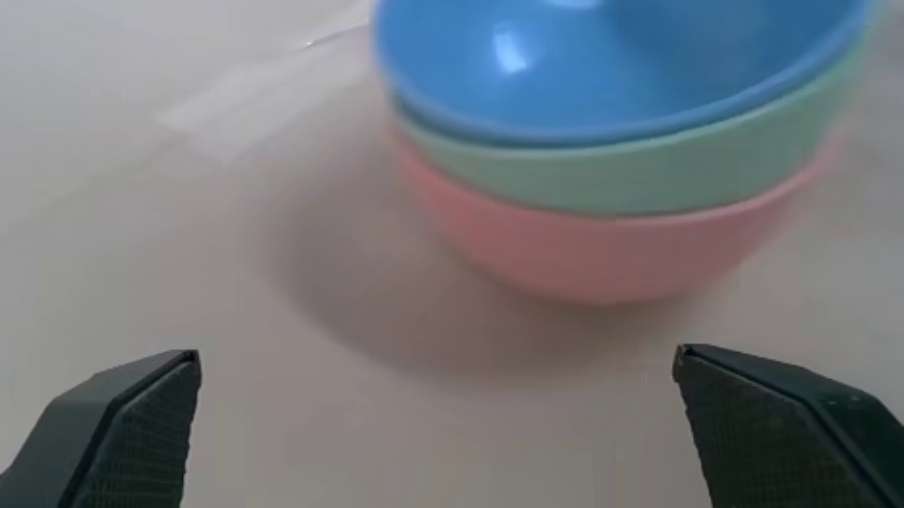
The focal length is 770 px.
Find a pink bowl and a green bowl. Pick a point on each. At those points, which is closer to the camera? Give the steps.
Pink bowl: pixel (565, 255), depth ≈ 20.5 cm
Green bowl: pixel (723, 163), depth ≈ 17.9 cm
Compare the depths: 17.9 < 20.5
Answer: green bowl
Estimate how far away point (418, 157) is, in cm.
21.5
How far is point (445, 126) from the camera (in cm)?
20.0
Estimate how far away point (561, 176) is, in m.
0.185
